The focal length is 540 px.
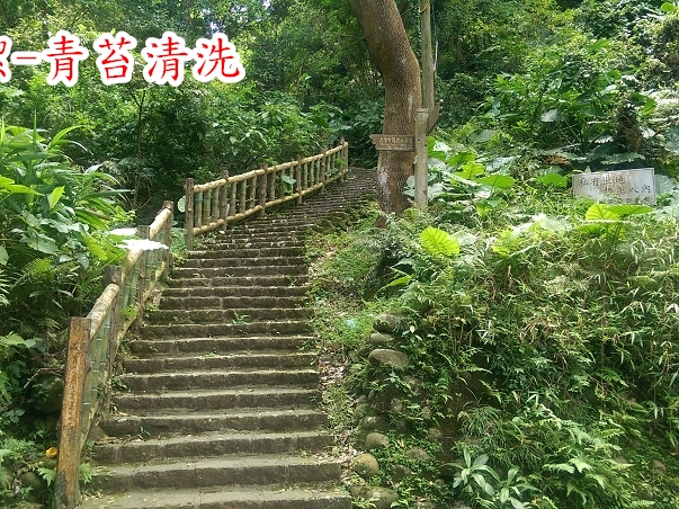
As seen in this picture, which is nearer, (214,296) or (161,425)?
(161,425)

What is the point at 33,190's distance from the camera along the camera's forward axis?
414 centimetres

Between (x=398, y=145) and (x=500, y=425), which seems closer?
(x=500, y=425)

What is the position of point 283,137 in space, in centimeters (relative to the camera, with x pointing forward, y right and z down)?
(1191, -124, -255)

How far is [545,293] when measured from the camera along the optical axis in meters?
4.58

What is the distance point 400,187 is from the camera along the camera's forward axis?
25.8ft

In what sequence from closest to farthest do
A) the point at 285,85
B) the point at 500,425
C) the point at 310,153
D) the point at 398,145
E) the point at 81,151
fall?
1. the point at 500,425
2. the point at 398,145
3. the point at 81,151
4. the point at 310,153
5. the point at 285,85

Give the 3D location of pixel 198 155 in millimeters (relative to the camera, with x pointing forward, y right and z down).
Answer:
(10713, -2781, -1946)

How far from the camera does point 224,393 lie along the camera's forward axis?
4.97 m

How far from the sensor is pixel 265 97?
1649 cm

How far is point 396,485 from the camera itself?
3.93 metres

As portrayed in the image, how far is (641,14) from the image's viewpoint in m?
13.1

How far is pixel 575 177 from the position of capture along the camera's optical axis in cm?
624

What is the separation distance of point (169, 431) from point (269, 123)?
8.56 meters

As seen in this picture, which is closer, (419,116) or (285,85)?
(419,116)

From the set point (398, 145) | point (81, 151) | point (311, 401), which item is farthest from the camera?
point (81, 151)

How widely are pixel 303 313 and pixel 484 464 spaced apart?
3069 mm

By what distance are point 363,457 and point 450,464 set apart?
0.64 meters

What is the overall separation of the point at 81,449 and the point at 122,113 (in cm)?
803

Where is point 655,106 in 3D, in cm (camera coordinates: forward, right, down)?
(804, 463, -217)

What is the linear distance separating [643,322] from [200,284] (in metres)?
5.06

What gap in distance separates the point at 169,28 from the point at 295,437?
18.1 meters

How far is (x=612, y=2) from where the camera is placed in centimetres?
1370
